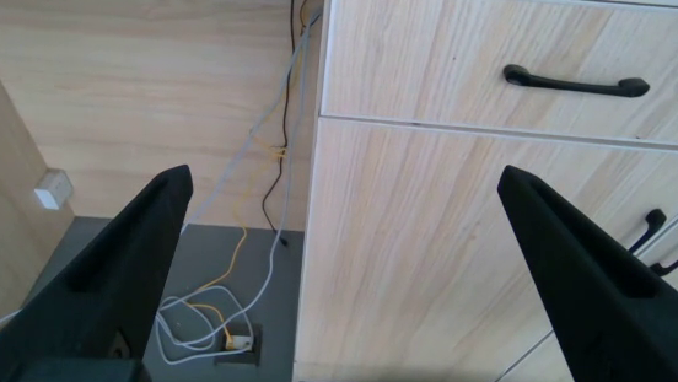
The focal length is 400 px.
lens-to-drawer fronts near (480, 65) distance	35.2 cm
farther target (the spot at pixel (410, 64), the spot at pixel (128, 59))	the spot at pixel (128, 59)
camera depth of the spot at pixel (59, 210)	115.2 cm
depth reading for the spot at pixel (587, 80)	36.1 cm
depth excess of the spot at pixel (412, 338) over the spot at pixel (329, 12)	39.5 cm
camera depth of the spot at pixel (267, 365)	101.3 cm
